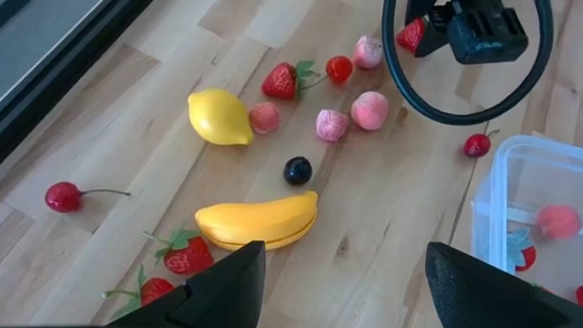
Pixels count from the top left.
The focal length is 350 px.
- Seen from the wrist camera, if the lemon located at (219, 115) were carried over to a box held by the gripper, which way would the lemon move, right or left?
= right
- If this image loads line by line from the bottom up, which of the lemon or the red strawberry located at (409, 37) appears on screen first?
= the lemon
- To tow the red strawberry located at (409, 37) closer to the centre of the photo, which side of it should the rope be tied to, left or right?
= left
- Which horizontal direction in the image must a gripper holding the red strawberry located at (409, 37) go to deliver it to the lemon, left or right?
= left
